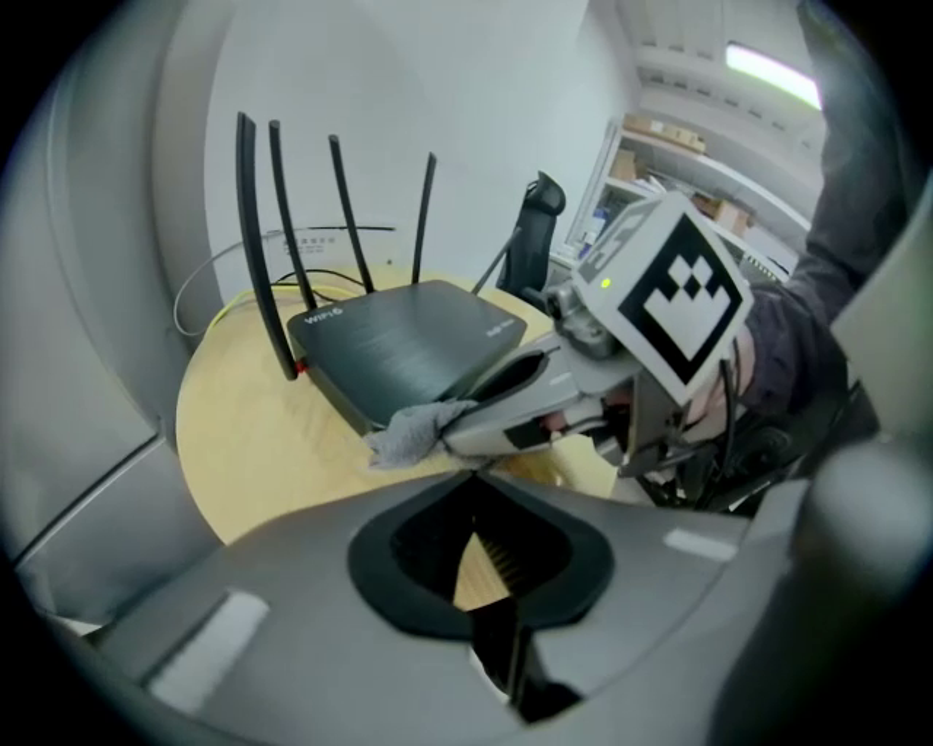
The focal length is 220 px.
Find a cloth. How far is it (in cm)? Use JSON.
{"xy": [407, 432], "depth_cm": 13.3}
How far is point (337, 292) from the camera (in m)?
0.30
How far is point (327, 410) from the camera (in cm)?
16.6
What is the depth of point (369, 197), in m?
0.37
